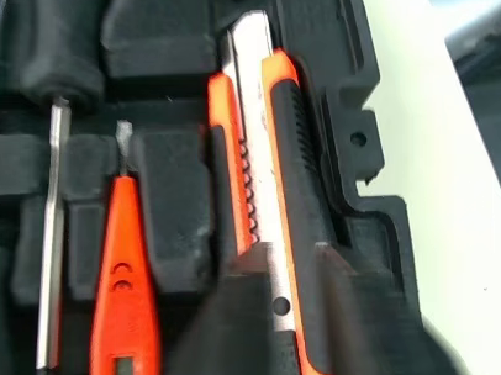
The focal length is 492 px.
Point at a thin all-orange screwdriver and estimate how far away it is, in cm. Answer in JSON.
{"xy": [119, 332], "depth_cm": 12.1}
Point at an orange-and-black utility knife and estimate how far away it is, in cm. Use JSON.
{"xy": [277, 245], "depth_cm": 11.9}
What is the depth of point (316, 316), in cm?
10.8
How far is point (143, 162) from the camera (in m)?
0.135
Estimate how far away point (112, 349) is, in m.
0.119
